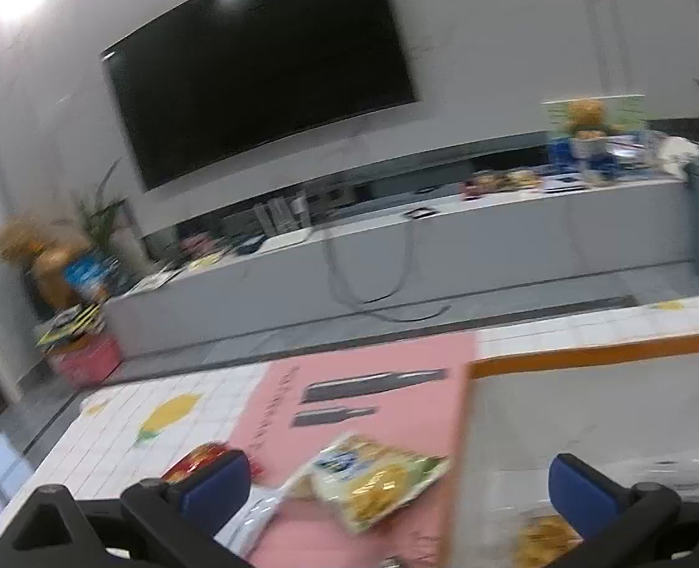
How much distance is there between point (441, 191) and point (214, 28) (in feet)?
3.589

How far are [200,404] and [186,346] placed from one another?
1.454 metres

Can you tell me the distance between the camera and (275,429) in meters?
0.506

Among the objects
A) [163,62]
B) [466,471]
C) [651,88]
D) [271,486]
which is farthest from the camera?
[163,62]

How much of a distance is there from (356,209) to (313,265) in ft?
1.016

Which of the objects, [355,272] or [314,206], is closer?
[355,272]

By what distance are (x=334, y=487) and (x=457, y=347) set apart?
0.830ft

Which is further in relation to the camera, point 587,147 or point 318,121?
point 318,121

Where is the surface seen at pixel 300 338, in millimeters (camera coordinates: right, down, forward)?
(-179, 198, 1701)

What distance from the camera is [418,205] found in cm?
171.7

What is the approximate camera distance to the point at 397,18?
1.431 meters

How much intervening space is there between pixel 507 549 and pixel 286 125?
5.347 feet

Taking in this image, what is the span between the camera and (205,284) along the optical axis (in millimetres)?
1807

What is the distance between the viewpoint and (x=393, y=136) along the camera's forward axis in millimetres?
1693

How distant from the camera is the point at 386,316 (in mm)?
1646

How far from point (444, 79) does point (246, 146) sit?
30.47 inches

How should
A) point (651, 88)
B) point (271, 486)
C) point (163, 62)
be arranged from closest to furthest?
point (271, 486) < point (651, 88) < point (163, 62)

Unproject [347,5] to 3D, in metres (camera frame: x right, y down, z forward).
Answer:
(-0.034, -0.981, 1.434)

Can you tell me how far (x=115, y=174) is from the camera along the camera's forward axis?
1.991 meters

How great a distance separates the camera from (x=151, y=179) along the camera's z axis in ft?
6.104

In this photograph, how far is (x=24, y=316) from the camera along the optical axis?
2.339 meters

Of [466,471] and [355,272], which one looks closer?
[466,471]

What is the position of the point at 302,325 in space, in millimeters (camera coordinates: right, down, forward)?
(-183, 155, 1789)
